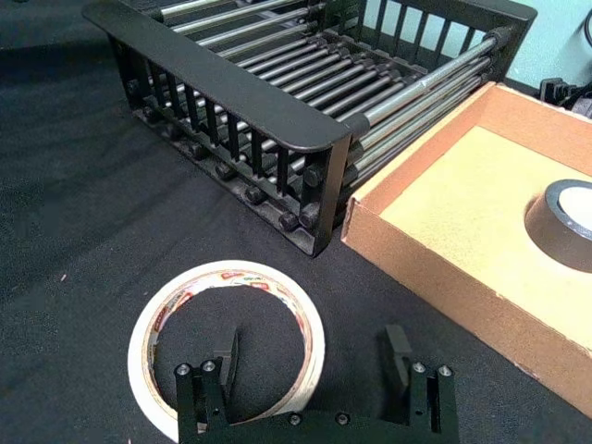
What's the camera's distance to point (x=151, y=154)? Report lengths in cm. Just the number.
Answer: 28.1
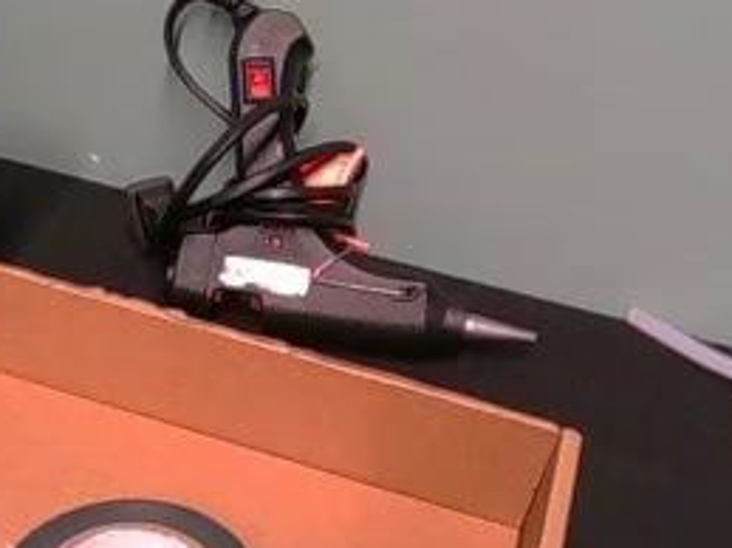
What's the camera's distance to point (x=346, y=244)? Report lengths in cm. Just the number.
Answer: 37.5
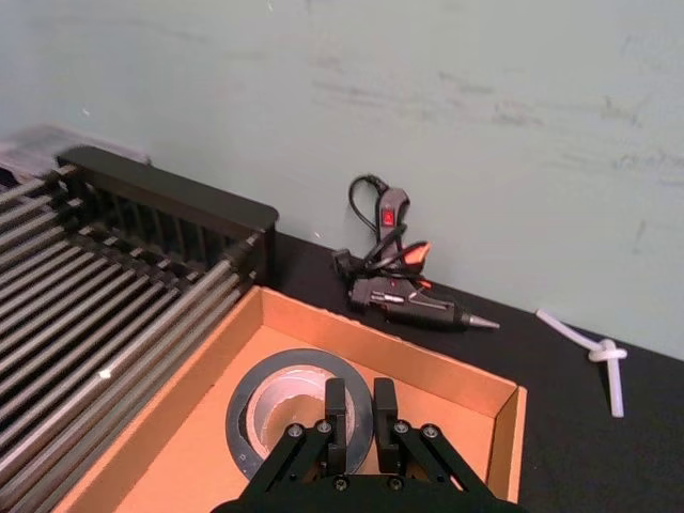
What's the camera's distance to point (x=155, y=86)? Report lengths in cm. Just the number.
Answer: 40.6
